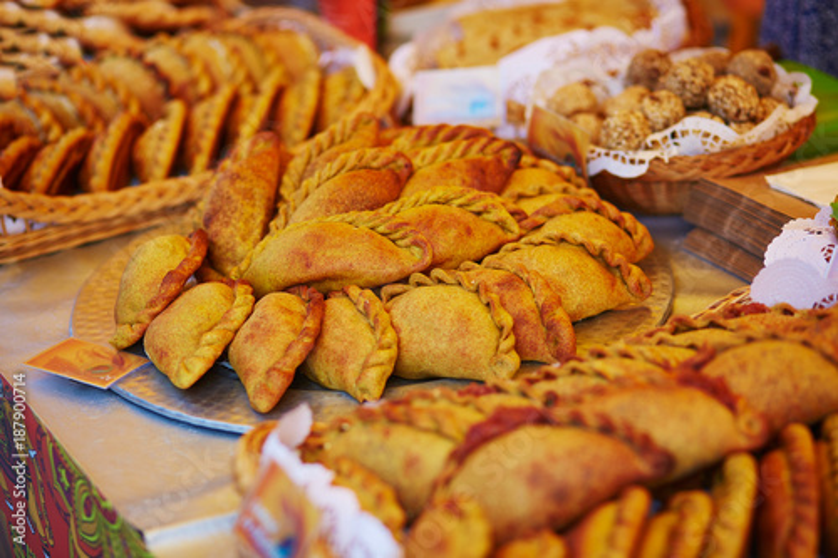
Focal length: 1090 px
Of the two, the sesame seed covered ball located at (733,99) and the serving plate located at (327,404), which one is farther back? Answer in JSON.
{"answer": "sesame seed covered ball"}
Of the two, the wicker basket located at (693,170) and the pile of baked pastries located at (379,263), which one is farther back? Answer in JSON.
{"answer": "wicker basket"}
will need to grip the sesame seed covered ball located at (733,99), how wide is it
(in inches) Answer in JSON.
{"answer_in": 1.8}
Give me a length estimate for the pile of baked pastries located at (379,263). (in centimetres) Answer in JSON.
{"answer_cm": 40.4}
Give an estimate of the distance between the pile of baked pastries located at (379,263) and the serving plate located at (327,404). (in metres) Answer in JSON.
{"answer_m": 0.111}
